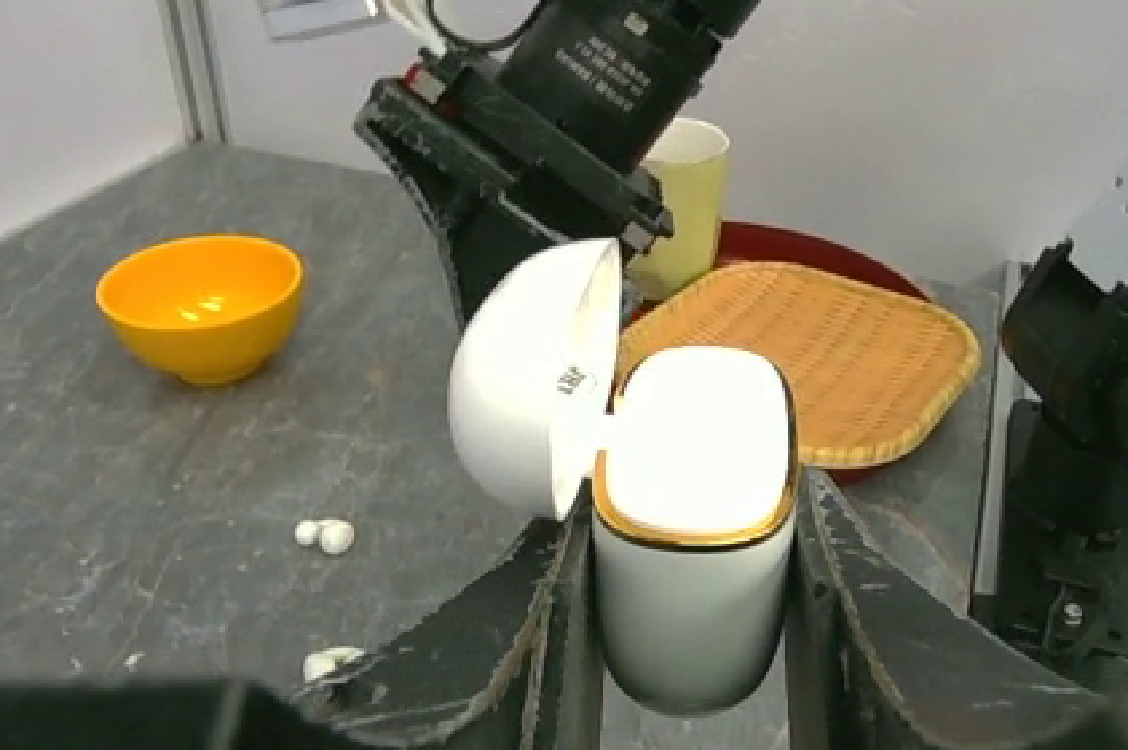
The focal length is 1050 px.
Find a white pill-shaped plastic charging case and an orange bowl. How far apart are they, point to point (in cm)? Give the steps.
White pill-shaped plastic charging case: at (692, 456), depth ~ 11.5 cm
Orange bowl: at (180, 290), depth ~ 64.1 cm
Gap across the image ~ 32.9 cm
Depth gap = 64.1 - 11.5 = 52.6 cm
Distance = sqrt(gap across the image**2 + depth gap**2) = sqrt(32.9**2 + 52.6**2) = 62.0 cm
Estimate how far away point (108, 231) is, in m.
0.774
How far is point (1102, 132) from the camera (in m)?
0.769
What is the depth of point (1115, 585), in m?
0.527
